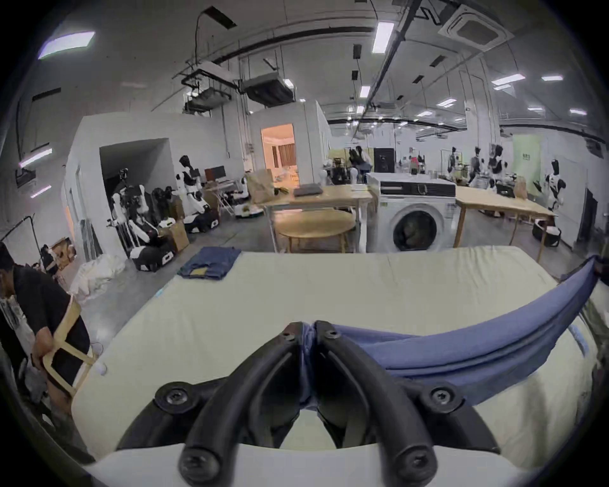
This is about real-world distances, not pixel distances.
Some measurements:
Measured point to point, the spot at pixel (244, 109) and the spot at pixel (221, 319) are 21 feet apart.
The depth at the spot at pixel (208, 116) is 14 feet.
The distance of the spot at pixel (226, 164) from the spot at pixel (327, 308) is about 20 feet.
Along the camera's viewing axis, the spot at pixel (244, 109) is 15 feet out.
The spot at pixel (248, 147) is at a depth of 17 feet.
